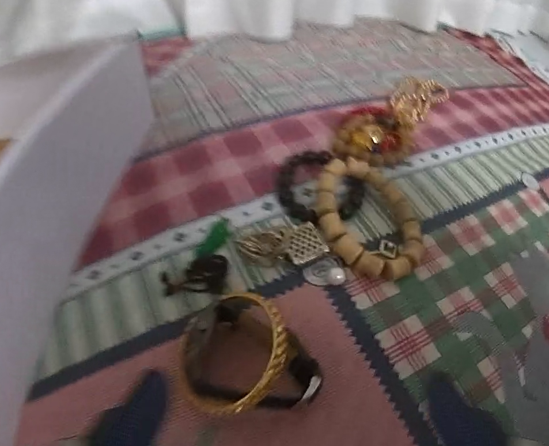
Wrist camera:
Query: depth check: the black watch @ (301, 370) vs the spot at (446, 218), which is farther
Result: the spot at (446, 218)
Query: What distance separates the long white box @ (10, 253) from the black watch @ (301, 370)? A rough figure will do.
Result: around 172mm
Query: Which is nearer to us in this shot, the long white box @ (10, 253) or the spot at (104, 244)?
Result: the long white box @ (10, 253)
Query: Depth reading at the spot at (180, 47)? A rough figure will do.
Result: around 446mm
Query: Find the depth of the spot at (23, 149). A rough figure will do.
Result: around 156mm
